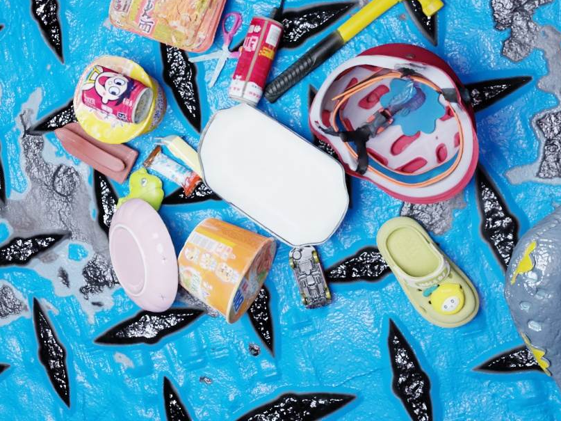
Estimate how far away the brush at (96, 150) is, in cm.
109.9
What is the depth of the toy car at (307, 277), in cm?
103.1
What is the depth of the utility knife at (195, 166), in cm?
106.3
